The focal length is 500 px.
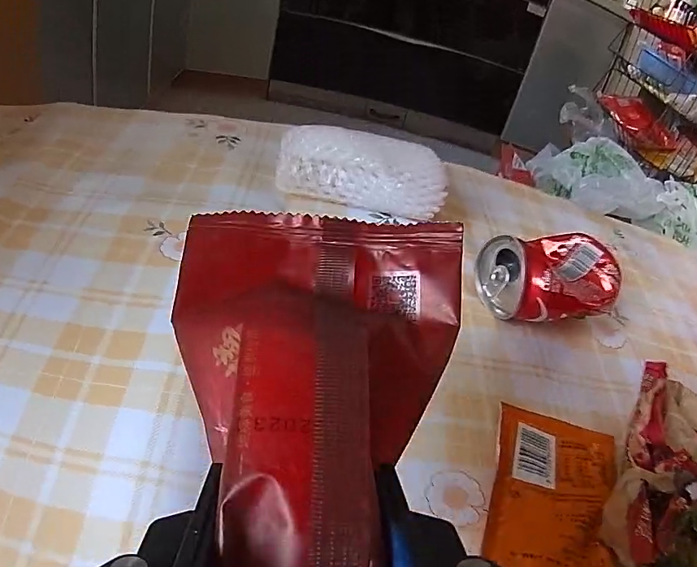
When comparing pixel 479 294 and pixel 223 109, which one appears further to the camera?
pixel 223 109

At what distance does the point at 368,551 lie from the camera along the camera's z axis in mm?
80

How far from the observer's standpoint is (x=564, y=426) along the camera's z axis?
26.5 cm

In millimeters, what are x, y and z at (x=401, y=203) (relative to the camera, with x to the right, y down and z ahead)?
(39, -58, 358)

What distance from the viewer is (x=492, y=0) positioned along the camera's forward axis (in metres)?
1.500

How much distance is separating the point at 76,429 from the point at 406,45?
1.755 metres

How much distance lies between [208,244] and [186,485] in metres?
0.121

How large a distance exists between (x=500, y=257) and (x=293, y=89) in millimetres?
1639

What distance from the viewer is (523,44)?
5.211 ft

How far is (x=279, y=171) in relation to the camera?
364 mm

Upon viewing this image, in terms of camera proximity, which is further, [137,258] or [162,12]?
[162,12]

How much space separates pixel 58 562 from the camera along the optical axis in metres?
0.147

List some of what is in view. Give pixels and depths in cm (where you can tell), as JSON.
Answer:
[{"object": "white foam net", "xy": [359, 176]}, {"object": "red snack wrapper", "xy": [319, 376], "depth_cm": 9.9}, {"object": "wire rack", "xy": [685, 75]}]

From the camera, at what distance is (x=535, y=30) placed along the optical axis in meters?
1.548

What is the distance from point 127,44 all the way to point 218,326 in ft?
4.367

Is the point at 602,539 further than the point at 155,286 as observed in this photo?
No

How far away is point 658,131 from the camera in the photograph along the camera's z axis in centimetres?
119.6

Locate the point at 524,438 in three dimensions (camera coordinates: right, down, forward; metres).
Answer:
(0.097, 0.081, 0.251)
